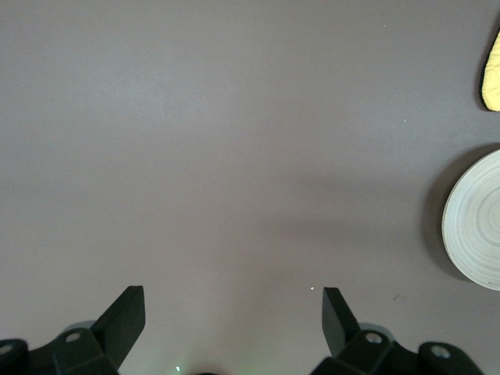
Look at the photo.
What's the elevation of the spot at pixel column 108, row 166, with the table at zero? approximately 0.0 centimetres
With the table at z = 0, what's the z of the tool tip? approximately 45.4 centimetres
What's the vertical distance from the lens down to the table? approximately 60.3 centimetres
